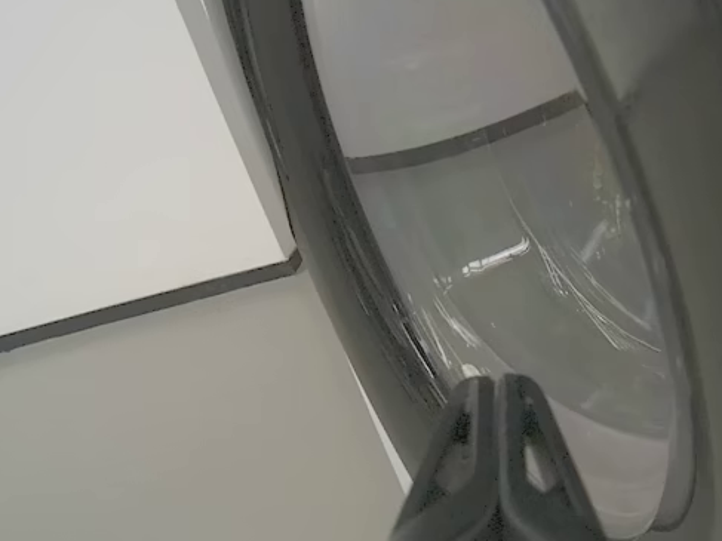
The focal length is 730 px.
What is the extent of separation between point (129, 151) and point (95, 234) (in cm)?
19.9

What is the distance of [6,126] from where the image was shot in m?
1.534

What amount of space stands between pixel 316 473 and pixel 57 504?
1.362 ft

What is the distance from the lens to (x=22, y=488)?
3.888 ft

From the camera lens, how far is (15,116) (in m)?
1.526

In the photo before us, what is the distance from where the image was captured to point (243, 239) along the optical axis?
62.75 inches

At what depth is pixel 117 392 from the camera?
1.377 m

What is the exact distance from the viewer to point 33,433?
135.4 centimetres

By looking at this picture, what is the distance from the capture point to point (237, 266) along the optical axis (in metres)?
1.617

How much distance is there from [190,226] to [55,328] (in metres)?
0.402

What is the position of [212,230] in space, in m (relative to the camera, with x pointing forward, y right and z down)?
(1.592, -0.301, -0.082)

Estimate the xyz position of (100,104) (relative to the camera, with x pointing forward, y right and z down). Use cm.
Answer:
(150.7, -49.8, -32.3)

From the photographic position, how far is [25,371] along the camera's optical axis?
1.658 meters

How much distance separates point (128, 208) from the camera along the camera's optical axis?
5.193 ft

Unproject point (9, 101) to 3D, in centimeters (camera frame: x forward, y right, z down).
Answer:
(151.4, -66.9, -32.6)
